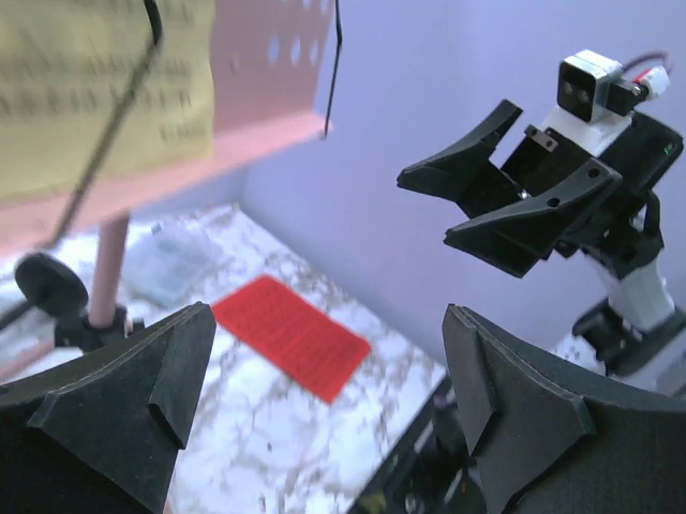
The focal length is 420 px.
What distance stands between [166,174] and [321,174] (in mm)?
831

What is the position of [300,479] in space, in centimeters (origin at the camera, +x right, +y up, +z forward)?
(-6.5, -30.9, 59.4)

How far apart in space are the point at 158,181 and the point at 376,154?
30.43 inches

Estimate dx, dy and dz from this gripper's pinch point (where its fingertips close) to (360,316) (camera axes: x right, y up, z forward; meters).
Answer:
(0.039, -0.107, 0.828)

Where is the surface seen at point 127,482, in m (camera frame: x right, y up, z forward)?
(-0.049, -0.050, 0.093)

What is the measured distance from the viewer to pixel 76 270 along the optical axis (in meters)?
0.739

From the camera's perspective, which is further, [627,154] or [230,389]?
[230,389]

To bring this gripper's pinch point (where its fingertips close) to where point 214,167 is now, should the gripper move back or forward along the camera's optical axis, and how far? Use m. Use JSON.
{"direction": "forward", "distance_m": 0.106}

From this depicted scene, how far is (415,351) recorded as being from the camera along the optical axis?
0.951 metres

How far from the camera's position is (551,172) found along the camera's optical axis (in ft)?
1.070

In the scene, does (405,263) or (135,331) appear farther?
(405,263)

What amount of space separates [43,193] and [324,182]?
35.09 inches

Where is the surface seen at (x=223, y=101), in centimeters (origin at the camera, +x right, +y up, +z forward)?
(-8.2, 10.7, 27.8)

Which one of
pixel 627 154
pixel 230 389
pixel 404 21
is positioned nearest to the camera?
pixel 627 154

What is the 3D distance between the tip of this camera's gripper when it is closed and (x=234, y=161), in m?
0.162

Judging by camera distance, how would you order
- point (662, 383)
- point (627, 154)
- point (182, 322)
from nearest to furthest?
point (182, 322) < point (627, 154) < point (662, 383)

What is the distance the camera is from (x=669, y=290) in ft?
2.320

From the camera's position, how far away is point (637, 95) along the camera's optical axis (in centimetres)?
29.2

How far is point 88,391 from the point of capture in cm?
8.0

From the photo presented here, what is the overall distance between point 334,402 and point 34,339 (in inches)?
18.50

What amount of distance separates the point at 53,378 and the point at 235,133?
248 millimetres

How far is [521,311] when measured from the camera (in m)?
0.859

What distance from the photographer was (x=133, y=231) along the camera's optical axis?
0.892 meters

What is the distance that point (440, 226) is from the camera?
0.909 m

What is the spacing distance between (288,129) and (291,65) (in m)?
0.053

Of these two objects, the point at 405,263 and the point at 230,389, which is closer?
the point at 230,389

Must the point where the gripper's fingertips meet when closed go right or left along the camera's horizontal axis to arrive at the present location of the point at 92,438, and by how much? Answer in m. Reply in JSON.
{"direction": "left", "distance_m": 0.043}
